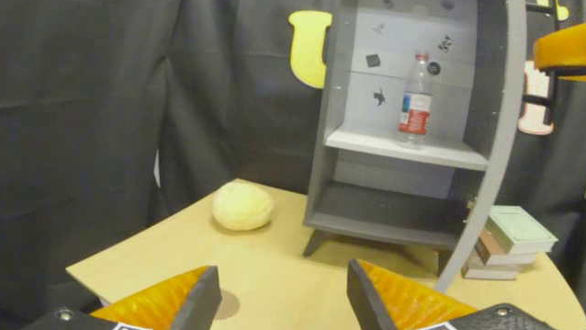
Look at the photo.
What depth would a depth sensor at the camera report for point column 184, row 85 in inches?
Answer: Approximately 44.0 in.
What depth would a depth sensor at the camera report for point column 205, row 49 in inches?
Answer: Approximately 41.5 in.
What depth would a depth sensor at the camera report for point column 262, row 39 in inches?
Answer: Approximately 39.8 in.
